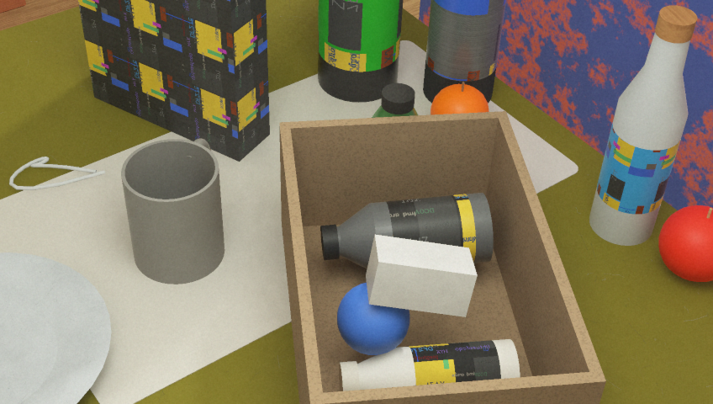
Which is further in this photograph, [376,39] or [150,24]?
[376,39]

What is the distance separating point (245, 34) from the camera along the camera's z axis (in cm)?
96.9

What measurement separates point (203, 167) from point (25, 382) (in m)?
0.234

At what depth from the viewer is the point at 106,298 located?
0.911 meters

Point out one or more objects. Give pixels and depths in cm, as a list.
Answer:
- ball (370, 323): 79.1 cm
- bottle (432, 365): 80.7 cm

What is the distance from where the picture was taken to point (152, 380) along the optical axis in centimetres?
84.7

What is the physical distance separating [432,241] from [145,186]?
0.855 ft

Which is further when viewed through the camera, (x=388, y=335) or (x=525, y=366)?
(x=525, y=366)

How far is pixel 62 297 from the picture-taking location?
0.894m

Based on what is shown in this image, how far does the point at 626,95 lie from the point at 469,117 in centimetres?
13.5

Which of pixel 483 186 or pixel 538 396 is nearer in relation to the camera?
pixel 538 396

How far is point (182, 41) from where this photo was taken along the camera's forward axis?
0.992 meters

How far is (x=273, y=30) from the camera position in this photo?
4.038 ft

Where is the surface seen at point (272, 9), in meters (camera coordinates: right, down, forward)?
(-0.100, -0.231, 1.264)

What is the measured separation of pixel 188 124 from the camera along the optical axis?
3.477ft

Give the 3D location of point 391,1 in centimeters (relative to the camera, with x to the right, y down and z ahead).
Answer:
(3.5, -20.2, 106.1)

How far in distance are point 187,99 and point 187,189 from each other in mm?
123

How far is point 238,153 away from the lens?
1044mm
